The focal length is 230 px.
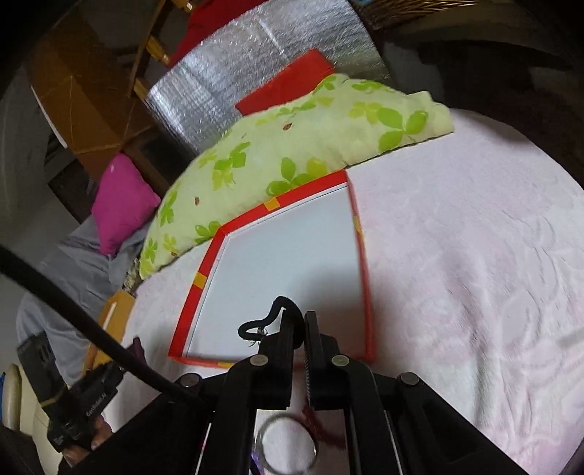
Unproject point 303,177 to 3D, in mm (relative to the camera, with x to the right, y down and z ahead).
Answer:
(13, -142, 385)

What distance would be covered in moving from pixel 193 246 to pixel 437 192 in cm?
53.6

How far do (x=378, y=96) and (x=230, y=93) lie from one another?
706mm

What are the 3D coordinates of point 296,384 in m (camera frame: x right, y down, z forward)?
(0.001, 0.117, 0.184)

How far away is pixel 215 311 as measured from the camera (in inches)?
12.12

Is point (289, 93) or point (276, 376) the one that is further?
point (289, 93)

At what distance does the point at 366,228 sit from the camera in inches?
10.44

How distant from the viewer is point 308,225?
1.035ft

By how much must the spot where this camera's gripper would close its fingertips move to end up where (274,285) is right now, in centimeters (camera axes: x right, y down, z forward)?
(-2.7, -0.1, 14.7)

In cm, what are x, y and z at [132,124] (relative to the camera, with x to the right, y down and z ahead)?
(-79.3, -64.1, 72.6)

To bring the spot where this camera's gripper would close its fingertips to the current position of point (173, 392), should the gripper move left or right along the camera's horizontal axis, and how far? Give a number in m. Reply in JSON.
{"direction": "left", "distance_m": 0.036}

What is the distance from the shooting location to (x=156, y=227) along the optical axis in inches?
21.58

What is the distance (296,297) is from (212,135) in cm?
97.7

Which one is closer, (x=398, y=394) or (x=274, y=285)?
(x=398, y=394)

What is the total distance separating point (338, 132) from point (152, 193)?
769 millimetres

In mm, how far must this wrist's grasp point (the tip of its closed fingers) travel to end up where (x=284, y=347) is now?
36

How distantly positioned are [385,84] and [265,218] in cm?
76.1

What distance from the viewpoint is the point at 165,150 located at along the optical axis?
0.90 metres

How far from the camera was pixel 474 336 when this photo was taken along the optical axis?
12.8cm

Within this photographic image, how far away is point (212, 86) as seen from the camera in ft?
2.31

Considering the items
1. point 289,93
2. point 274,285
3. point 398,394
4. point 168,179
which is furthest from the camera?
point 168,179

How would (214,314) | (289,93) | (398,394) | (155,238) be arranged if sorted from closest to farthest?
(398,394)
(214,314)
(155,238)
(289,93)

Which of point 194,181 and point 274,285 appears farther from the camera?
point 194,181

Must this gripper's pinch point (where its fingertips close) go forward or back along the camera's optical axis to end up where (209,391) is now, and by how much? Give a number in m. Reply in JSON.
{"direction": "back", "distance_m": 0.066}

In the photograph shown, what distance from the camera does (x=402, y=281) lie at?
7.85 inches

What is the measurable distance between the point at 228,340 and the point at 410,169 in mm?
352

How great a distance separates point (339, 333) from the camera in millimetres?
195
